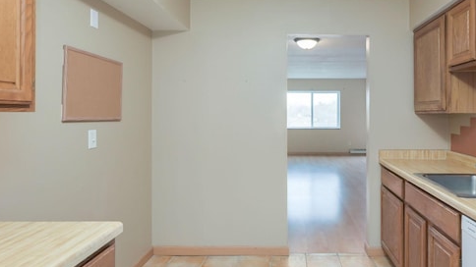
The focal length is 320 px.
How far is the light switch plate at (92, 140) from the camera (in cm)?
212.7
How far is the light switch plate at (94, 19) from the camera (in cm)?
213.6
